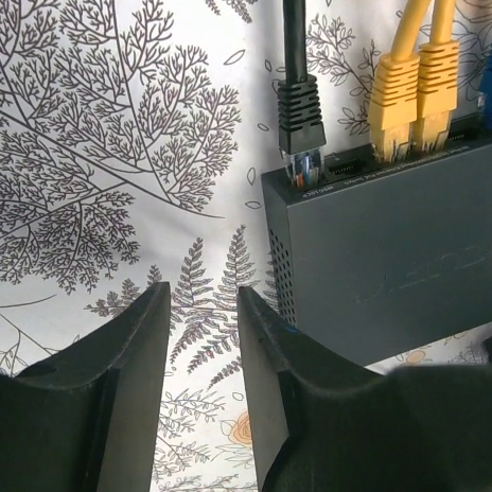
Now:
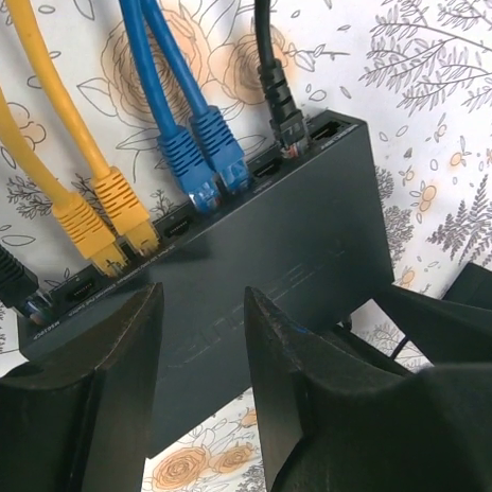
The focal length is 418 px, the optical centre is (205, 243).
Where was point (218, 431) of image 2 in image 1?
hidden
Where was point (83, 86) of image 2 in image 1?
out of view
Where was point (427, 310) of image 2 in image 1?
out of view
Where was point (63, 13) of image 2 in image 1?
out of view
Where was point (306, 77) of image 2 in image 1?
out of view
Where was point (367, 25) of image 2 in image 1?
out of view
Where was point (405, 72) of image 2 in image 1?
out of view
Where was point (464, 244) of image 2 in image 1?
out of view
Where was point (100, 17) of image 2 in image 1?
out of view
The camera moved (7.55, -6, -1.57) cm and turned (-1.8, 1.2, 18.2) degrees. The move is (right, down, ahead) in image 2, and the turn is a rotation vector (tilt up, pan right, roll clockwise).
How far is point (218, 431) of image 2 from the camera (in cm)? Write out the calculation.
Match in image 1: hidden, so can't triangulate
Depth by eye: about 26.2 cm
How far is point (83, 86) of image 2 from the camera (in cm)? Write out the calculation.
Match in image 1: out of view, so can't triangulate
Depth by eye: about 13.9 cm
